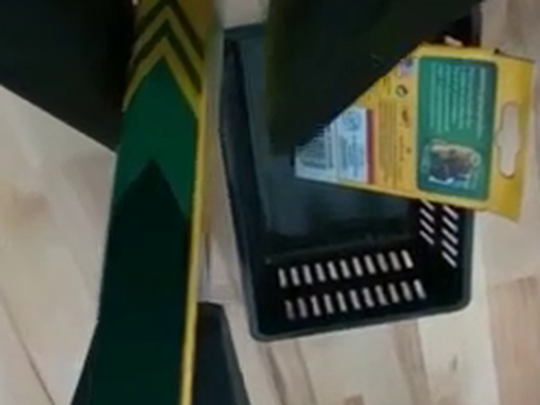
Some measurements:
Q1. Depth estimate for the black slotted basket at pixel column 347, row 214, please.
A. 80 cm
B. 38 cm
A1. B.

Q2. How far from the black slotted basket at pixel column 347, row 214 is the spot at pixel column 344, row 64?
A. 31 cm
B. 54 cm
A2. A.

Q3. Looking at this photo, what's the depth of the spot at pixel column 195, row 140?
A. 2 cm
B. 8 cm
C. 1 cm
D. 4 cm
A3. B.

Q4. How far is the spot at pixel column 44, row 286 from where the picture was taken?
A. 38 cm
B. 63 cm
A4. A.

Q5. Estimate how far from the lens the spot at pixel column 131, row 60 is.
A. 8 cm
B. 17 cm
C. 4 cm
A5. A.

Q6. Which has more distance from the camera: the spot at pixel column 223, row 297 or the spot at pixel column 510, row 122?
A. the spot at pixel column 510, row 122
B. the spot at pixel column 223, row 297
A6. B.

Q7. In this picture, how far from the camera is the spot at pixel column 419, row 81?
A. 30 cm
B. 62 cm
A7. A.

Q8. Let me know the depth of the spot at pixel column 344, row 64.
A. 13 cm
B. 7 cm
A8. B.

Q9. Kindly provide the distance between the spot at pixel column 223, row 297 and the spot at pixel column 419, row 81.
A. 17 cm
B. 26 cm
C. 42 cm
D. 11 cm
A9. A.

